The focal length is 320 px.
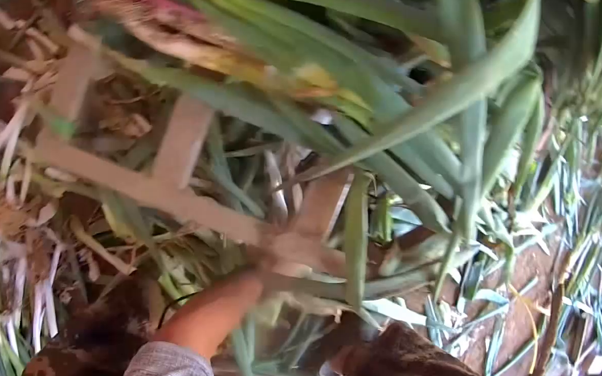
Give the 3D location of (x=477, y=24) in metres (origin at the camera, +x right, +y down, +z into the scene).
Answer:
(0.119, -0.106, 0.161)

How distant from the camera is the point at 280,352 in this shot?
2.233 ft

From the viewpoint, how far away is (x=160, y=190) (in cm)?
31.7

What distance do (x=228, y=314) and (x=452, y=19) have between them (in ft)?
1.287

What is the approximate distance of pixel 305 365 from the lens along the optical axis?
66.8 centimetres

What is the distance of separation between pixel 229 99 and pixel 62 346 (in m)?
0.337

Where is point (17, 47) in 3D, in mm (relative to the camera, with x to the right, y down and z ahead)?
(-724, -390, 502)

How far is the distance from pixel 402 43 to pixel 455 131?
91 millimetres

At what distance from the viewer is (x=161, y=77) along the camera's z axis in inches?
12.02

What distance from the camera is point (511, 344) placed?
786mm

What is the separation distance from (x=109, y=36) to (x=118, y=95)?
0.304 metres

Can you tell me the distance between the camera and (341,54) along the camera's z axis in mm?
246

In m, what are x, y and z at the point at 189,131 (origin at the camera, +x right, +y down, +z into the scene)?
(-0.117, -0.061, 0.315)

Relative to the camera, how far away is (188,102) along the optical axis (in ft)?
1.016

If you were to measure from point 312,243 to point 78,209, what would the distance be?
0.602m

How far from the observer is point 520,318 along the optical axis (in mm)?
785

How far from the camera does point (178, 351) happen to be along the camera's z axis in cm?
26.2
